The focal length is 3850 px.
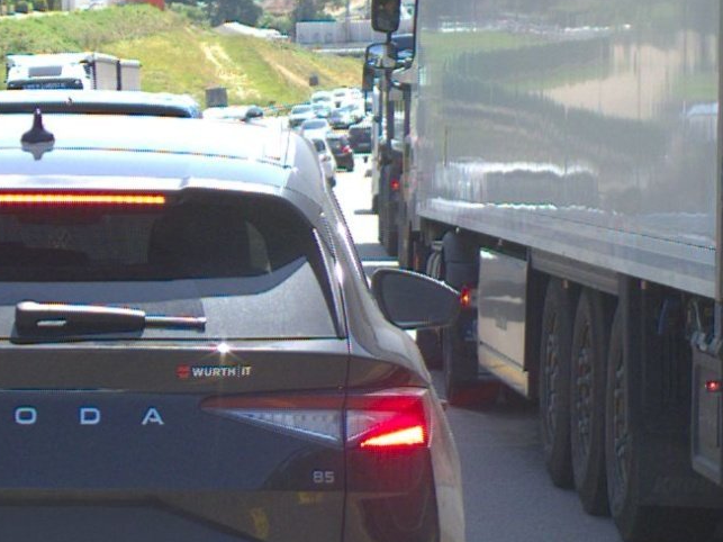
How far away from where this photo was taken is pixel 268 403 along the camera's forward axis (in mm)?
7293

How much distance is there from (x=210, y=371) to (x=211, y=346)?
0.05 m

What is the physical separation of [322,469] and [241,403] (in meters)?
0.23

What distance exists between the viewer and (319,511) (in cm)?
730

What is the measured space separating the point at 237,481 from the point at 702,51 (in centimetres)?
495

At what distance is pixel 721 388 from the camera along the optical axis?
14.3 meters

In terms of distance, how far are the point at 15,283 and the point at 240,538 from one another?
2.10 ft

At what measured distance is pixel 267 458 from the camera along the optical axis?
7.29m

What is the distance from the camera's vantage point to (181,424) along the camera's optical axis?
23.7 feet

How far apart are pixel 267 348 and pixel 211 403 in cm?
16

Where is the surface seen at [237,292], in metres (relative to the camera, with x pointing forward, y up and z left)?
(7.39, -0.04, 0.24)

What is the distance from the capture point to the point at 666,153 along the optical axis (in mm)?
14455

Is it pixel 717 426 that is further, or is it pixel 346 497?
pixel 717 426

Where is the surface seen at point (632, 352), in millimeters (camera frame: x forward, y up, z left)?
(16457, -344, -1149)

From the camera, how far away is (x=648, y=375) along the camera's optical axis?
15739mm

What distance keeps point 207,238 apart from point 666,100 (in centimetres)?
695

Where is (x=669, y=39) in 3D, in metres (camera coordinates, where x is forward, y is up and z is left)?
(14.41, 0.86, -1.15)

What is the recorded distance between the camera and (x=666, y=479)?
1511 centimetres

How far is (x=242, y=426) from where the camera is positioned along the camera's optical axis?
7.34 meters
